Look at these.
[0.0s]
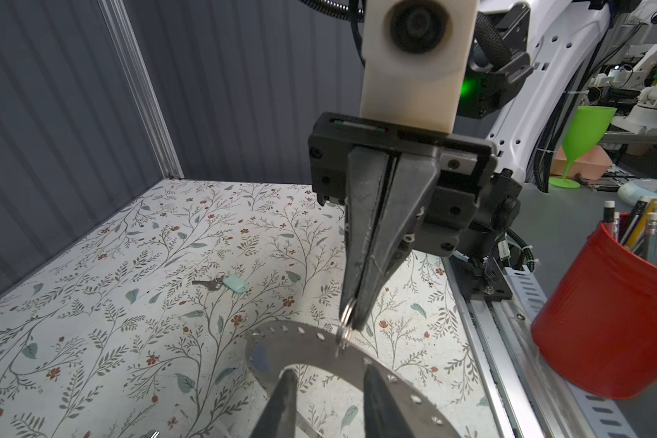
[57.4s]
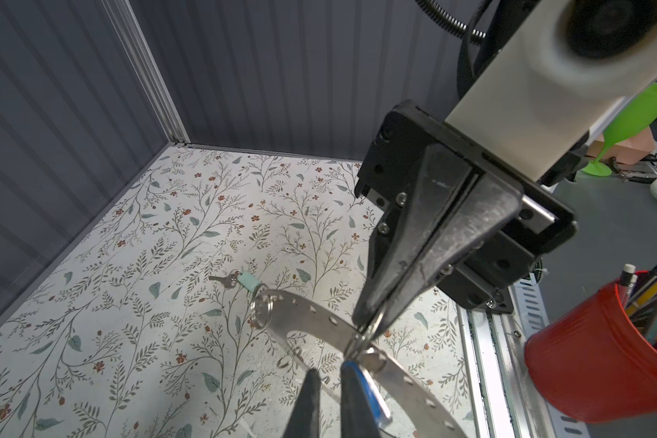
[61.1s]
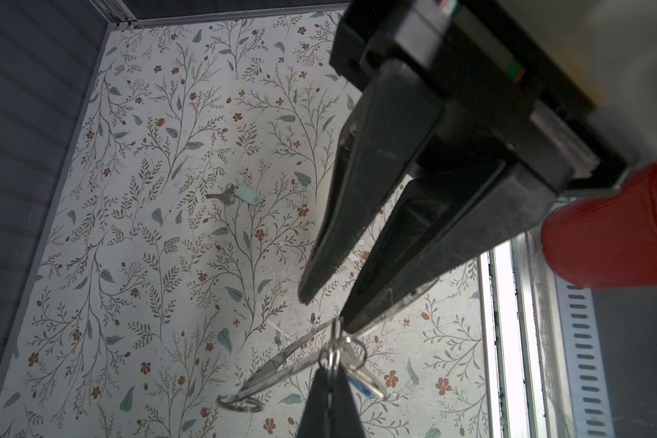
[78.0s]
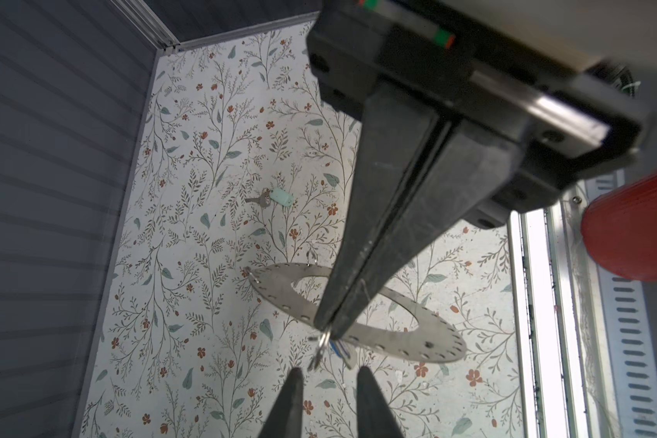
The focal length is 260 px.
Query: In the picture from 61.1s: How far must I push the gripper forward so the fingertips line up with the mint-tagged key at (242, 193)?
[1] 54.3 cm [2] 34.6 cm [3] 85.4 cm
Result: [2]
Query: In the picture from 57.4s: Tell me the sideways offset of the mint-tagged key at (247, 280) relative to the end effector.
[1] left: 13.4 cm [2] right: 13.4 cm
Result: [1]
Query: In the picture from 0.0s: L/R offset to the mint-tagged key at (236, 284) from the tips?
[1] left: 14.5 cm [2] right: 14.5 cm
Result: [1]
